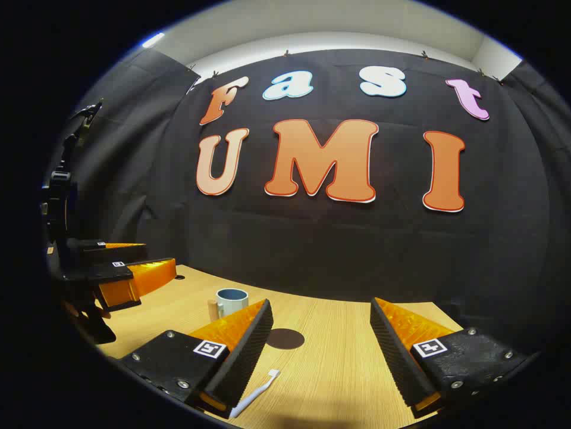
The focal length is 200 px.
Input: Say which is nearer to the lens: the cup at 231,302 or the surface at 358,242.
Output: Going with the cup at 231,302.
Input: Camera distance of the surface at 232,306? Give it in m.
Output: Looks like 0.373m.
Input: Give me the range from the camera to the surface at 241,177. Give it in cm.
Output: 71.6cm, roughly.
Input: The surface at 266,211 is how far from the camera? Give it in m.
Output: I'd estimate 0.674m.
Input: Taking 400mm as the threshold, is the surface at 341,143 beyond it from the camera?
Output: yes
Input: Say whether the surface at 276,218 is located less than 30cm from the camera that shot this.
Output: no
